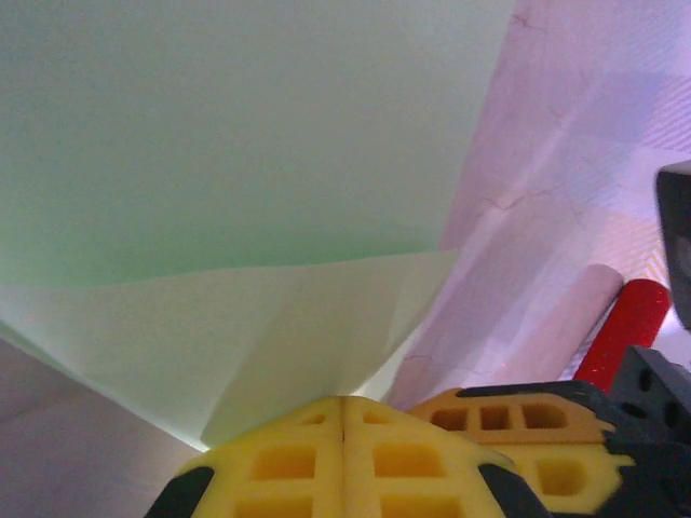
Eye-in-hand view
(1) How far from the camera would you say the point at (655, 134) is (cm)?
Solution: 26.1 cm
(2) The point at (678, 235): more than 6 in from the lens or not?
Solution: no
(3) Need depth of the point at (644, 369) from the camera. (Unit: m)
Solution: 0.124 m
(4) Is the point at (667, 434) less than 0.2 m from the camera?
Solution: yes
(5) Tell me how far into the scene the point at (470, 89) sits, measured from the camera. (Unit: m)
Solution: 0.096 m
